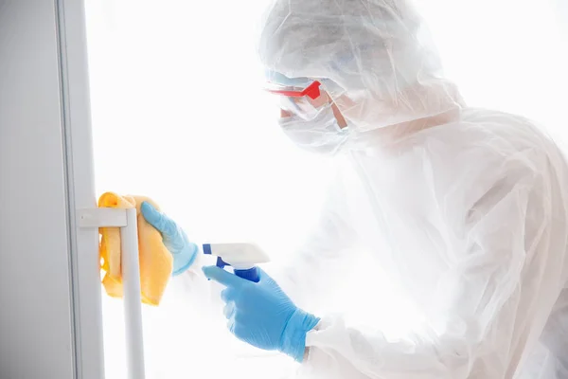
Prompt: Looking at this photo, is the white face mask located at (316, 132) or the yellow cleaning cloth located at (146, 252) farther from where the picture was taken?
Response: the white face mask

